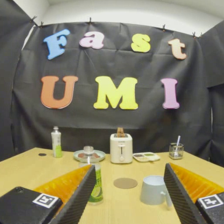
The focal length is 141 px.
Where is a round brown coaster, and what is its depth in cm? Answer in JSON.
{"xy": [125, 183], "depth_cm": 48.9}
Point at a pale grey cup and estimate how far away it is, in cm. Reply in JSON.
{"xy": [152, 189], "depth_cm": 33.4}
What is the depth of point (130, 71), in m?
1.118
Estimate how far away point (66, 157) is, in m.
0.758
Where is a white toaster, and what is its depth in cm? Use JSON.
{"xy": [121, 148], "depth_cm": 74.2}
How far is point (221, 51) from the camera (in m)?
0.983
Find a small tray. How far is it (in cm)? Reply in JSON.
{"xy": [146, 156], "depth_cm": 84.0}
